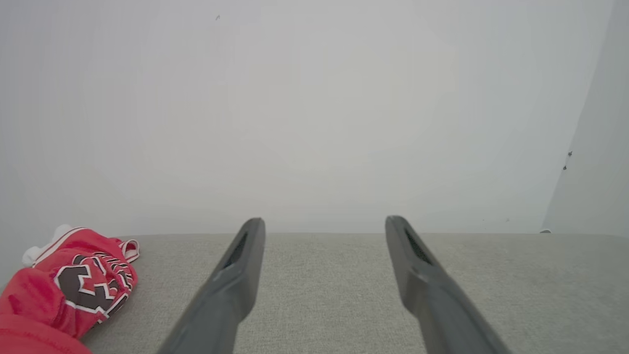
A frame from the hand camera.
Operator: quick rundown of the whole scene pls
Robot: A crumpled piece of fabric sits at the left edge on a flat, textured surface, with a mostly bare wall behind. Two gripper fingers reach in from the bottom, open with nothing between them.
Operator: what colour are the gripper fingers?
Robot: They're dark grey.
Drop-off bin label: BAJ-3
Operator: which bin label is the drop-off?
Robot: The drop-off bin label is BAJ-3.
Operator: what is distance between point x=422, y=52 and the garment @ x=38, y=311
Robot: around 63.9 centimeters
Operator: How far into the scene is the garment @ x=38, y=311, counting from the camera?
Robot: around 21.8 centimeters
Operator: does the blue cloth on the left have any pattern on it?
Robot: The cloth is red, not blue, and it has a black and white design on it.
